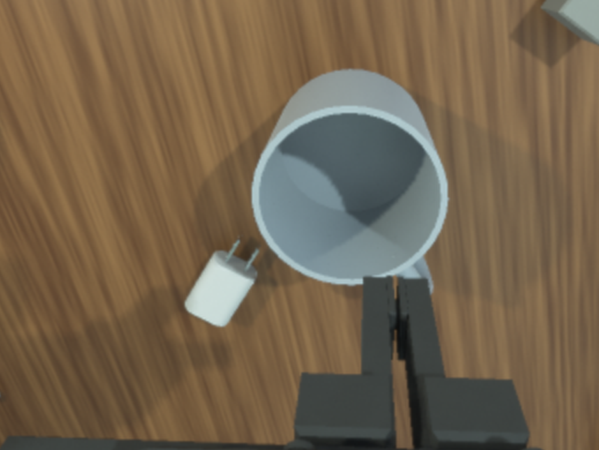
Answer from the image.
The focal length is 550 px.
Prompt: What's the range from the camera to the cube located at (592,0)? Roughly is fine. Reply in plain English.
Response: The cube located at (592,0) is at a depth of 23 centimeters.

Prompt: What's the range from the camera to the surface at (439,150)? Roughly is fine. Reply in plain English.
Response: The surface at (439,150) is at a depth of 31 centimeters.

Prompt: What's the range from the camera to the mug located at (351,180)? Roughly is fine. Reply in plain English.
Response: The mug located at (351,180) is at a depth of 32 centimeters.

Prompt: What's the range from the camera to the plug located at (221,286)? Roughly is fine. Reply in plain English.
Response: The plug located at (221,286) is at a depth of 34 centimeters.

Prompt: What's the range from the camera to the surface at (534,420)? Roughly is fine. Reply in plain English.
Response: The surface at (534,420) is at a depth of 39 centimeters.

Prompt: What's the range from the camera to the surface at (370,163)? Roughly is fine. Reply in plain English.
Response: The surface at (370,163) is at a depth of 31 centimeters.

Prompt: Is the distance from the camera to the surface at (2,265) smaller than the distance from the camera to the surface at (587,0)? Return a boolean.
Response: False

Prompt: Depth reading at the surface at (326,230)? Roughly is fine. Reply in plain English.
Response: In camera coordinates, the surface at (326,230) has a depth of 30 centimeters.

